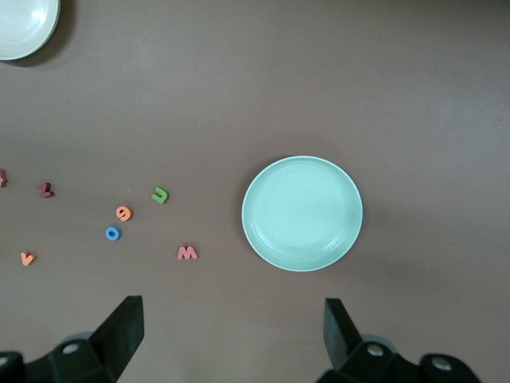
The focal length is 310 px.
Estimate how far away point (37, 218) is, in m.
0.564
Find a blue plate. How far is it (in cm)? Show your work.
Location: (301, 213)
Edges: (241, 213), (362, 213)
Size in pixels = 362 - 241 = 121 px
Actual size ~ 19.8 cm
Distance from the camera = focal length * actual size / size in pixels = 310 * 19.8 / 121 = 50.7 cm
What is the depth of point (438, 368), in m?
0.094
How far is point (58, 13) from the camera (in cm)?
47.4
